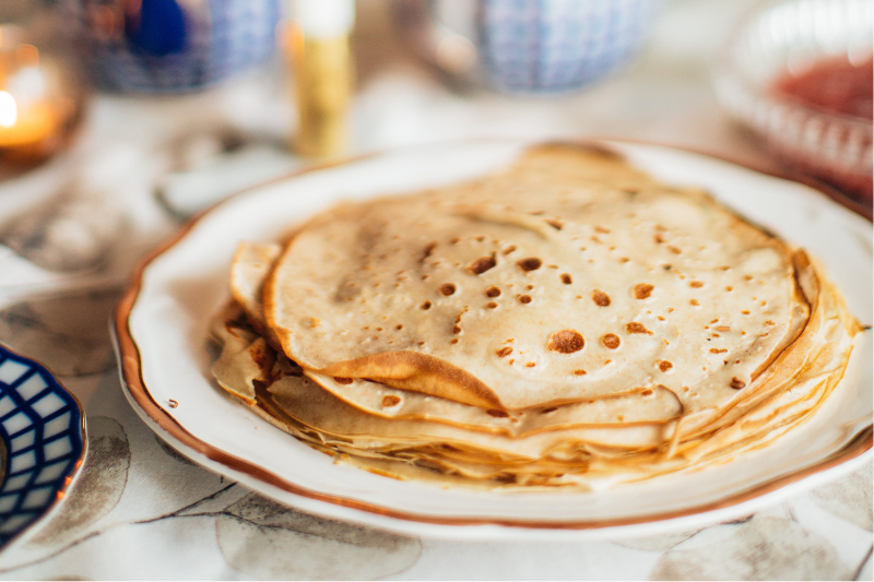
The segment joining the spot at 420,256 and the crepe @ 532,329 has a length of 0.065m.
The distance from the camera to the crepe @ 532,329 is 0.358m.
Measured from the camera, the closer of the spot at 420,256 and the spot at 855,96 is the spot at 420,256.
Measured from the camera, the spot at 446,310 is 0.371m away.
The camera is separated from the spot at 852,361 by 0.364m.
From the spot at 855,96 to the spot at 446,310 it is 0.250m.
